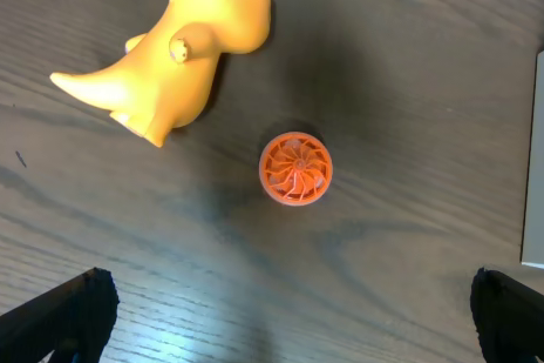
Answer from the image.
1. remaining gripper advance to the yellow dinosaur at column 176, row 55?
About 0.141 meters.
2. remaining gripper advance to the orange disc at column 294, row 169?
About 0.158 meters.
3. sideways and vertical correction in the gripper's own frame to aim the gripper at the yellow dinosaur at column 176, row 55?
0.062 meters to the left, 0.029 meters up.
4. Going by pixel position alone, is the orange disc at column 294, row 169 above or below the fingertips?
Above.
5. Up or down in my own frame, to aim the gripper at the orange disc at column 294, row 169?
Down.
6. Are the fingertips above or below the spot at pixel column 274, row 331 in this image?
Above.
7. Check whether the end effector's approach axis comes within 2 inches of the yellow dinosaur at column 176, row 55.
No.
